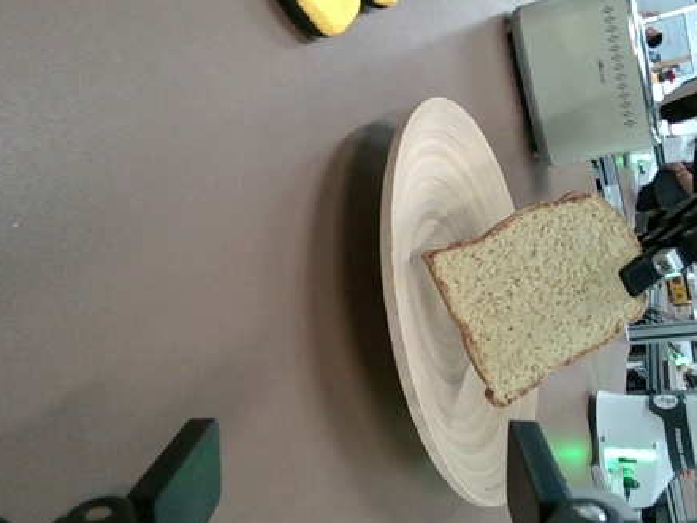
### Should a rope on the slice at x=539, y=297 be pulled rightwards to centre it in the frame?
no

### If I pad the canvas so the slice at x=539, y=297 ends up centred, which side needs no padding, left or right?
left

